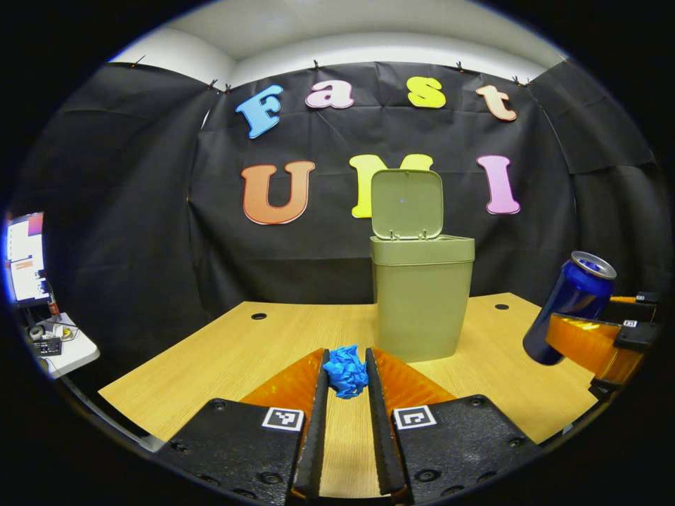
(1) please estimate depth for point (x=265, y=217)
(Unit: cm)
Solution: I'd estimate 82.8 cm.
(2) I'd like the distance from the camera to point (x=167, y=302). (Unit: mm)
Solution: The camera is 690 mm from point (x=167, y=302).
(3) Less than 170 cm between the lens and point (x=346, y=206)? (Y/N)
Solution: Y
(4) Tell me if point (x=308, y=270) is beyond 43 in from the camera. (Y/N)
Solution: N
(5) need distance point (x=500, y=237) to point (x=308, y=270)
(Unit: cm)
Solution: About 78.3 cm.
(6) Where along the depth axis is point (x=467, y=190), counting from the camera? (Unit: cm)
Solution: 78.1 cm, roughly.
